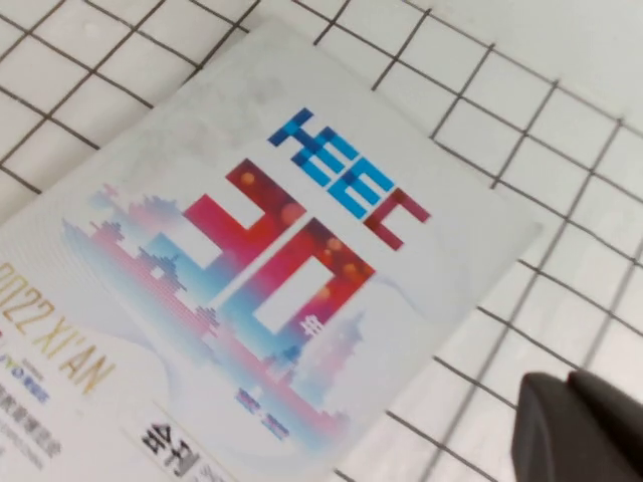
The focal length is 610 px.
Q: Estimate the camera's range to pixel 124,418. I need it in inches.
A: 11.6 in or so.
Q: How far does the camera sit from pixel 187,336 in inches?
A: Roughly 12.3 in from the viewpoint.
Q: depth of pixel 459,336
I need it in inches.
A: Close to 13.7 in.
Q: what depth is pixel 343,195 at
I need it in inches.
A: It's roughly 13.9 in from the lens.
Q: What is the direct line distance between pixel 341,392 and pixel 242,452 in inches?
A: About 2.3 in.
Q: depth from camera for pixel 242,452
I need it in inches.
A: Around 11.7 in.
